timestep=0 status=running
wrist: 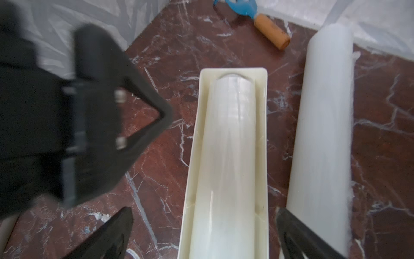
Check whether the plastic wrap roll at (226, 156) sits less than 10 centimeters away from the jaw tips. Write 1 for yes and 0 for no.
1
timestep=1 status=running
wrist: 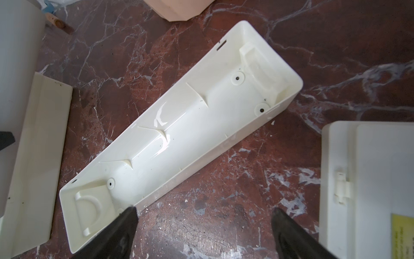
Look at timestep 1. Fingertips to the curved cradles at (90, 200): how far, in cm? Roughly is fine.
25 centimeters.
